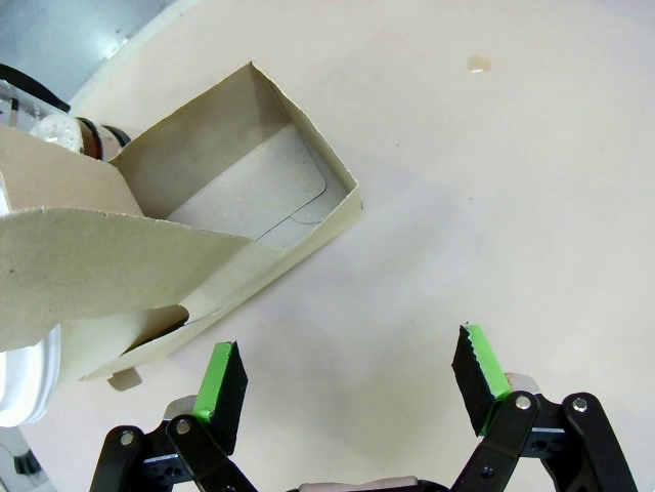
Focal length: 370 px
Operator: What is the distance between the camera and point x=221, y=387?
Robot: 106 mm
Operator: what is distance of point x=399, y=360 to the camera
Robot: 233 mm
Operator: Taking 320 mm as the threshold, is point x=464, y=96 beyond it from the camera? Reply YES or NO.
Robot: NO
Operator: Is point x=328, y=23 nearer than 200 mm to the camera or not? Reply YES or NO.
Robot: NO
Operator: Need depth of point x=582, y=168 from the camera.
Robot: 220 mm
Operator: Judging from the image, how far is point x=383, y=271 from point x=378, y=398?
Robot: 85 mm
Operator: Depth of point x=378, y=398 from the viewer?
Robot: 233 mm
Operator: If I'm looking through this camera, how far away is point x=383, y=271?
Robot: 237 mm
